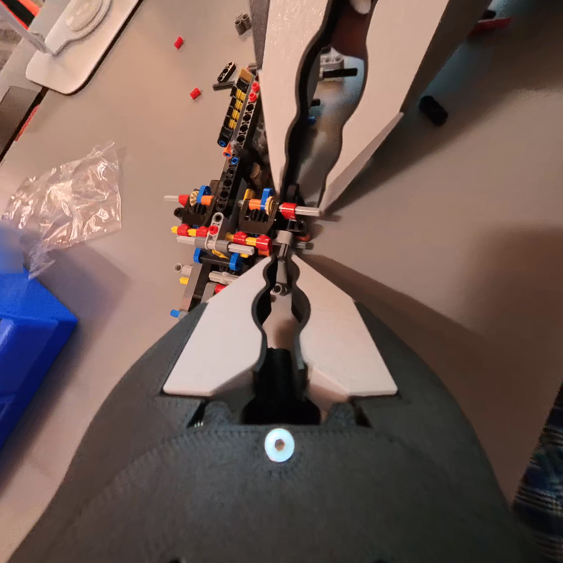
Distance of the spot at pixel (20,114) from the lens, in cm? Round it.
Depth: 33 centimeters.

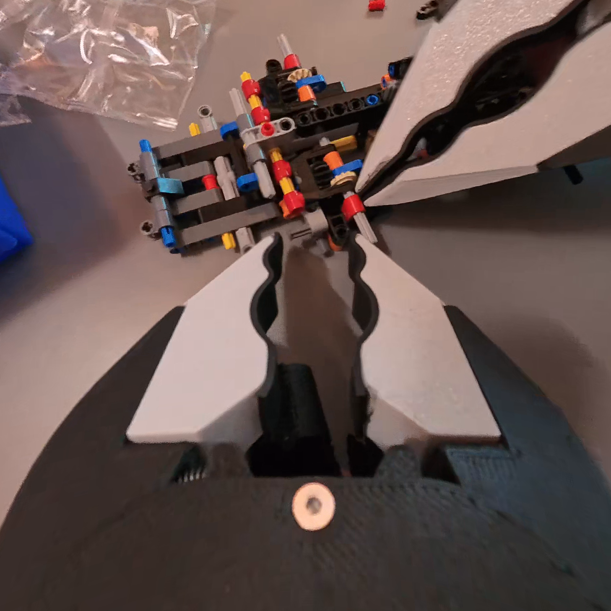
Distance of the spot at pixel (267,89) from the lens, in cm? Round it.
Depth: 15 centimeters.

